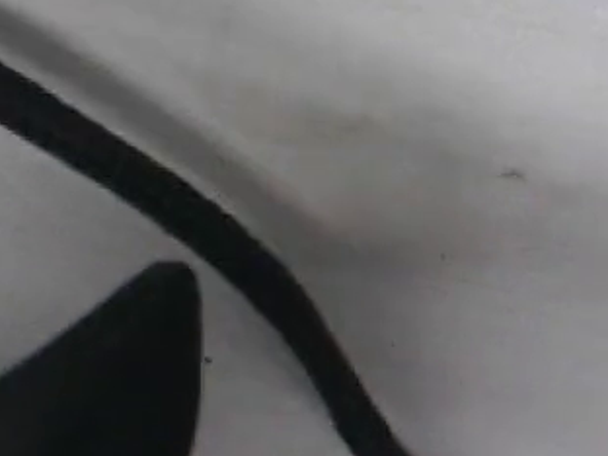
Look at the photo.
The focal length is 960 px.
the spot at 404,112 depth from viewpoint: 15 cm
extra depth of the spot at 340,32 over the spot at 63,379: 5 cm
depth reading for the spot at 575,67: 15 cm
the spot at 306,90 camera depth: 15 cm
